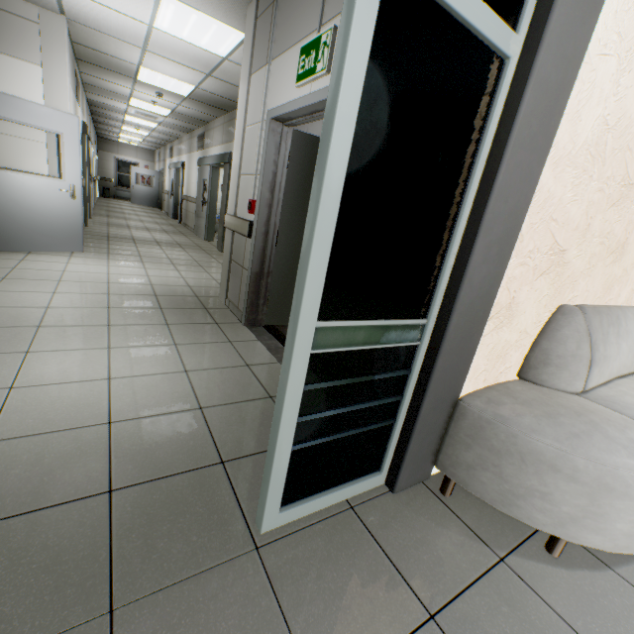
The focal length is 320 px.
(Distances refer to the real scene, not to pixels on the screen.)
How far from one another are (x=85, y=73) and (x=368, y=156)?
919 centimetres

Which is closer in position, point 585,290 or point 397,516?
point 397,516

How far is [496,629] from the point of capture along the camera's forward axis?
1.18 m

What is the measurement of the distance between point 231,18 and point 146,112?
7295 millimetres

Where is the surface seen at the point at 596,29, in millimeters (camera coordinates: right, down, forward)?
(1116, -1148, 1265)

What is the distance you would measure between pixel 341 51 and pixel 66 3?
5.66m

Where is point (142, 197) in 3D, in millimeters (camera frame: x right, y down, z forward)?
(-10135, -6919, 18375)

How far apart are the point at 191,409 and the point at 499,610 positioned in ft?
5.95

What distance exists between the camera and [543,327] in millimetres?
1889

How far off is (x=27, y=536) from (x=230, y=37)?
5323mm

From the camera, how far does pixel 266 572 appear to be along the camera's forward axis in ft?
4.01

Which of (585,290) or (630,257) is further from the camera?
(630,257)

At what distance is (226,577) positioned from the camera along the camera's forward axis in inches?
46.4

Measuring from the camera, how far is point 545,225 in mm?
1591

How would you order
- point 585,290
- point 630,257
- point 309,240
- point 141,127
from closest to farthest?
point 309,240 < point 585,290 < point 630,257 < point 141,127

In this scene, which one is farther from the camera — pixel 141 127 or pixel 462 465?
pixel 141 127

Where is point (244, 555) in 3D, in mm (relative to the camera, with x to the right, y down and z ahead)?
(-290, 950, 1265)

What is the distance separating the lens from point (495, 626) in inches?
46.9

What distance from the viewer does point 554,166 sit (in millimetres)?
1449

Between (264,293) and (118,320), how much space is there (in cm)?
147

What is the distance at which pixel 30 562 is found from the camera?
111 cm

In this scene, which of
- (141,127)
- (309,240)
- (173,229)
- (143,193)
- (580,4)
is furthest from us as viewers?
(143,193)

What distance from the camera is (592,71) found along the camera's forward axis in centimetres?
135
